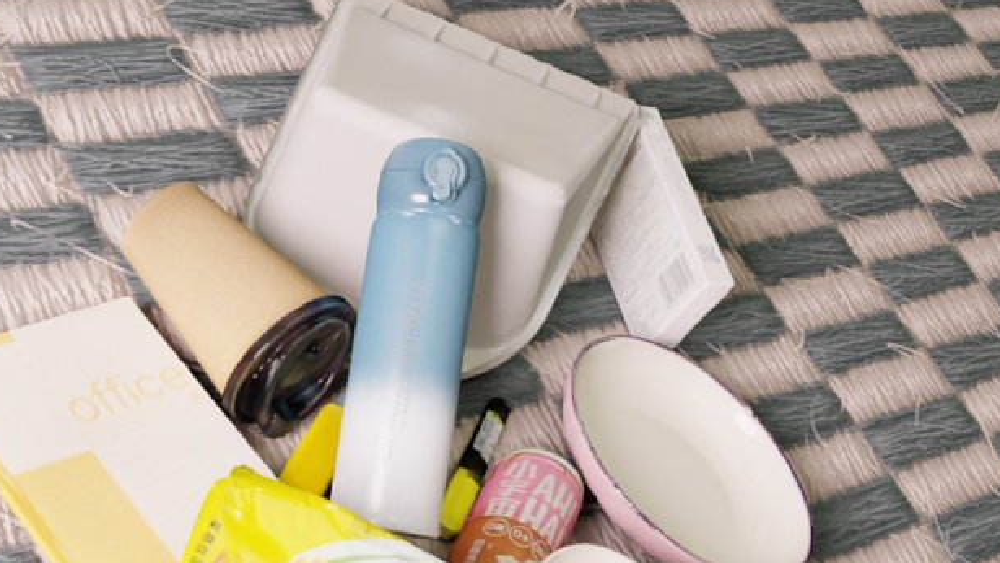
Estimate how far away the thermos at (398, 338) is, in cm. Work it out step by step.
Opposite edges: (441, 138), (385, 530)
Real span across the line of sight ≈ 22.1 cm
Span in the image = sqrt((441 - 385)^2 + (530 - 138)^2) = 396 px
Focal length ≈ 1490 px
Depth = focal length * real span / span in the image = 1490 * 22.1 / 396 = 83.2 cm
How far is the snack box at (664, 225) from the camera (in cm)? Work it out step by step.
Opposite edges: (638, 109), (722, 300)
Real span across the line of sight ≈ 14.5 cm
Span in the image = sqrt((722 - 638)^2 + (300 - 109)^2) = 209 px
Depth = focal length * real span / span in the image = 1490 * 14.5 / 209 = 103.4 cm
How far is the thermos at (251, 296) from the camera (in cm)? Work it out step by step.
Opposite edges: (124, 230), (336, 392)
Real span across the line of sight ≈ 15.3 cm
Span in the image = sqrt((336 - 124)^2 + (392 - 230)^2) = 267 px
Depth = focal length * real span / span in the image = 1490 * 15.3 / 267 = 85.4 cm
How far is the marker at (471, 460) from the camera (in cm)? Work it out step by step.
Opposite edges: (504, 401), (440, 535)
Real span across the line of sight ≈ 9.0 cm
Span in the image = sqrt((504 - 440)^2 + (535 - 401)^2) = 148 px
Depth = focal length * real span / span in the image = 1490 * 9.0 / 148 = 90.6 cm
